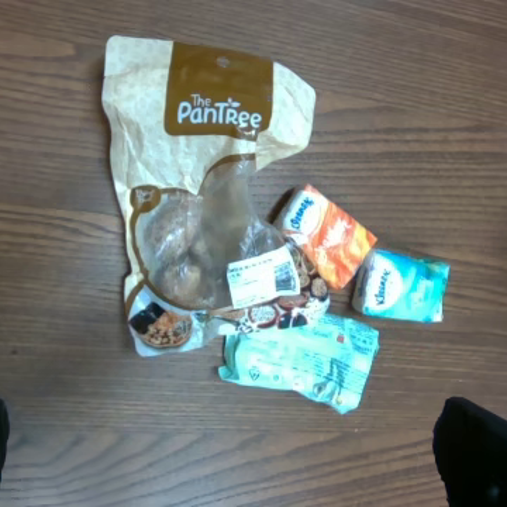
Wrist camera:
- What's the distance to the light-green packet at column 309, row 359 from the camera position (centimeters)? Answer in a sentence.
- The distance from the camera to the light-green packet at column 309, row 359 is 34.5 centimeters.
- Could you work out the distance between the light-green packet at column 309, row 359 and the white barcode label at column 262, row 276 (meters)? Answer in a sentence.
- The straight-line distance between the light-green packet at column 309, row 359 and the white barcode label at column 262, row 276 is 0.083 meters.
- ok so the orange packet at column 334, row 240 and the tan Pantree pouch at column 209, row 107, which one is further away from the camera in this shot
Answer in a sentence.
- Between the tan Pantree pouch at column 209, row 107 and the orange packet at column 334, row 240, the one that lies farther from the camera is the orange packet.
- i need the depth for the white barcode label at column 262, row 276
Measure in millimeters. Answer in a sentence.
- The camera sees the white barcode label at column 262, row 276 at a depth of 309 millimeters.
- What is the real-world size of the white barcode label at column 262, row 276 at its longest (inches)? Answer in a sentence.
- The span of the white barcode label at column 262, row 276 along its longest direction is 1.8 inches.
